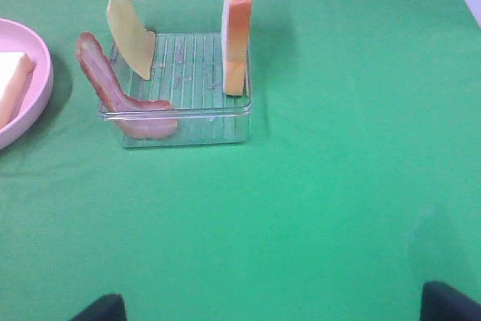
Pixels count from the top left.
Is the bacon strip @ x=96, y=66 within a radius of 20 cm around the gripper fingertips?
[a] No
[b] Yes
[a] No
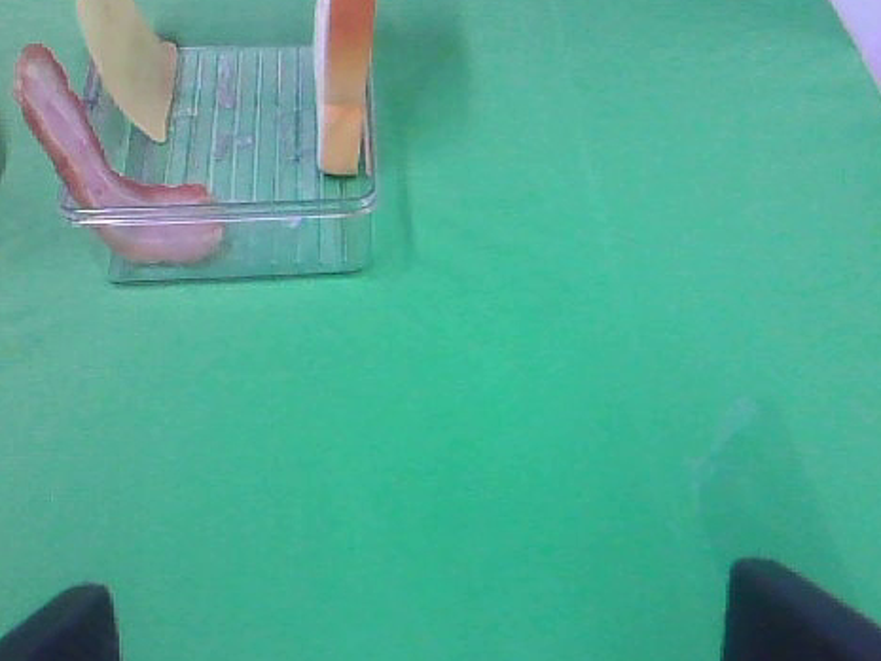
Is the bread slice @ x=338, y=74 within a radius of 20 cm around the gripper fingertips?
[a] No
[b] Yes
[a] No
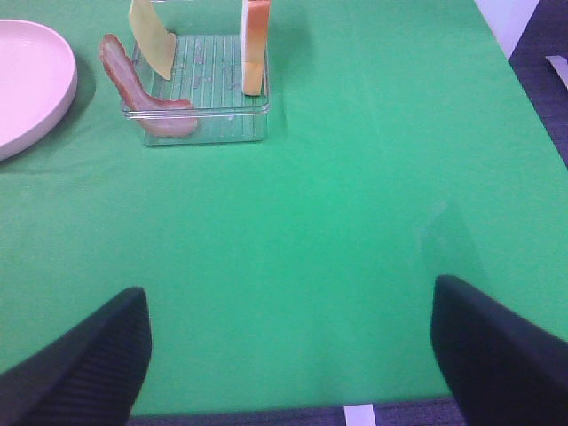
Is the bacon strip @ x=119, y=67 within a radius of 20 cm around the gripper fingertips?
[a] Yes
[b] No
[b] No
